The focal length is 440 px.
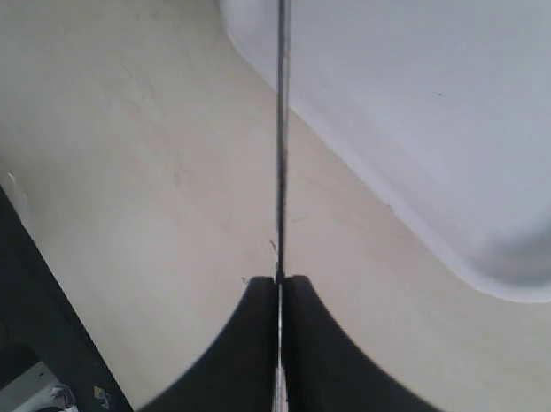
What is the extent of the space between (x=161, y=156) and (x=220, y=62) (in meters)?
0.08

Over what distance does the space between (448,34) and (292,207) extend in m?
0.11

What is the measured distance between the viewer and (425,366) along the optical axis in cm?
19.8

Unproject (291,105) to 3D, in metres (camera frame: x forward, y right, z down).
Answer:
(0.210, 0.008, -0.049)

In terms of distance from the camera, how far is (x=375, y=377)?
0.07 metres

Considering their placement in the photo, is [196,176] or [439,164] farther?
[196,176]

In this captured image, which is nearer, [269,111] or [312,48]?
[312,48]

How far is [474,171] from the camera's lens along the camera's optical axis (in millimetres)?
167

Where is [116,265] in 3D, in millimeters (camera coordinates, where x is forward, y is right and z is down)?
(338, -122, 46)

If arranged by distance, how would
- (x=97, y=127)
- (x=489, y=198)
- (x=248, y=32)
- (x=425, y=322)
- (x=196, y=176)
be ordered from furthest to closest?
1. (x=97, y=127)
2. (x=196, y=176)
3. (x=248, y=32)
4. (x=425, y=322)
5. (x=489, y=198)

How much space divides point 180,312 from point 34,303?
0.29 m

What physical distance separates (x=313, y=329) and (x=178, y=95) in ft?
0.67

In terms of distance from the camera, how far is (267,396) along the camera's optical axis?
67 millimetres

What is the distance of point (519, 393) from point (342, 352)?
0.13 metres

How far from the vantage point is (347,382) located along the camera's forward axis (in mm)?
71

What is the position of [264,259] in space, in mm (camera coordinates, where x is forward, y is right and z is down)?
(244, -6, 30)

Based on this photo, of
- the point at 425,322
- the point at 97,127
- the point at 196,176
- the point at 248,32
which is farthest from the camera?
the point at 97,127

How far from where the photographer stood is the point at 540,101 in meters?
0.15

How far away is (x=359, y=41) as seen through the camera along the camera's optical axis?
0.18 meters

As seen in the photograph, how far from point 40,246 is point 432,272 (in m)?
0.36

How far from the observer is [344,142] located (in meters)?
0.20

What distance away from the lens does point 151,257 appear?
309 mm

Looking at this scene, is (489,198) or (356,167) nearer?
(489,198)
